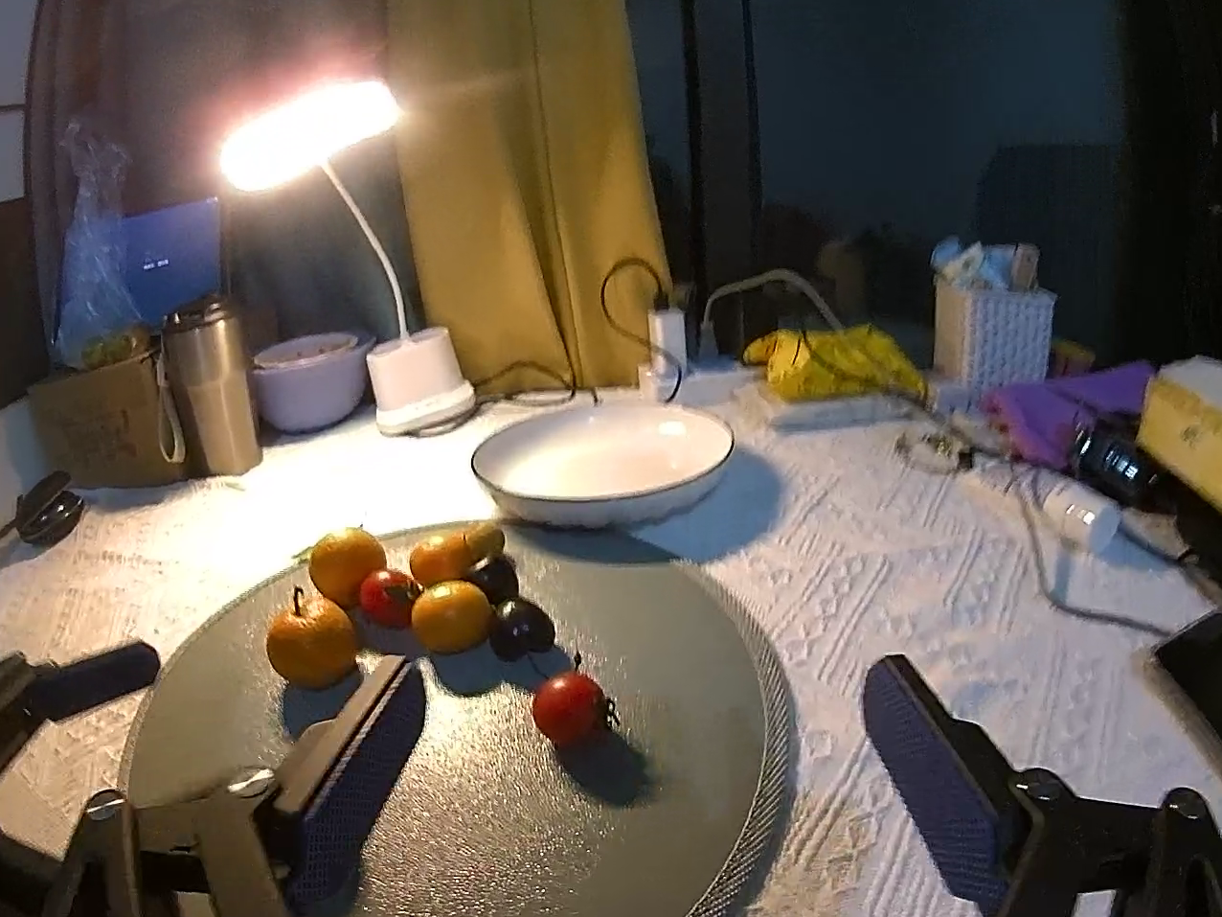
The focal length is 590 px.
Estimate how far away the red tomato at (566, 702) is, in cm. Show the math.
Real span ≈ 2.4 cm
Edge pixels: (553, 677), (585, 736)
Apparent span = sqrt((585 - 553)^2 + (736 - 677)^2) = 67 px
Depth = focal length * real span / apparent span = 590 * 2.4 / 67 = 21.1 cm
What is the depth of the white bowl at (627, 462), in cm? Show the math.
Real span ≈ 17.1 cm
Edge pixels: (480, 481), (732, 449)
Apparent span = sqrt((732 - 480)^2 + (481 - 449)^2) = 254 px
Depth = focal length * real span / apparent span = 590 * 17.1 / 254 = 39.7 cm
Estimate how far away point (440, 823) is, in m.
0.174
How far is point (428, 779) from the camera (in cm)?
19.2
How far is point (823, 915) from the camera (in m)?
0.141
